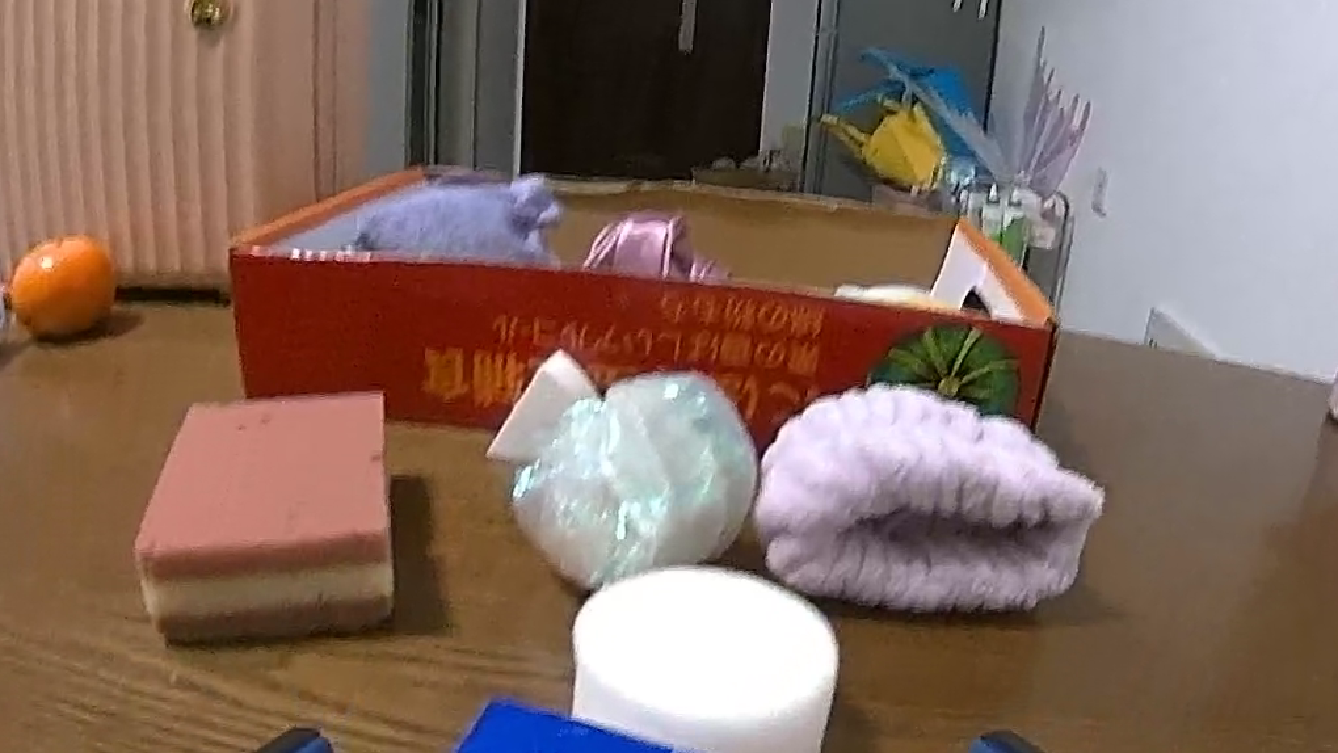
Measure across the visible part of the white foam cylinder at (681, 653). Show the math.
Actual size ≈ 6.3 cm
Edges: (594, 593), (821, 749)
Size in the image = √((821 - 594)² + (749 - 593)²) = 275 px
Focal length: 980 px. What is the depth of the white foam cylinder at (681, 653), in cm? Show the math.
Distance = focal length · actual size / size in the image = 980 · 6.3 / 275 = 22.5 cm
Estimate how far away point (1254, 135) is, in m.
1.05
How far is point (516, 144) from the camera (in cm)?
462.8
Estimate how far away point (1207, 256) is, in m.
1.22
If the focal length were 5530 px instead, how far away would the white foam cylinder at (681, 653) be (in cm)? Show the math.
Distance = focal length · actual size / size in the image = 5530 · 6.3 / 275 = 126.7 cm
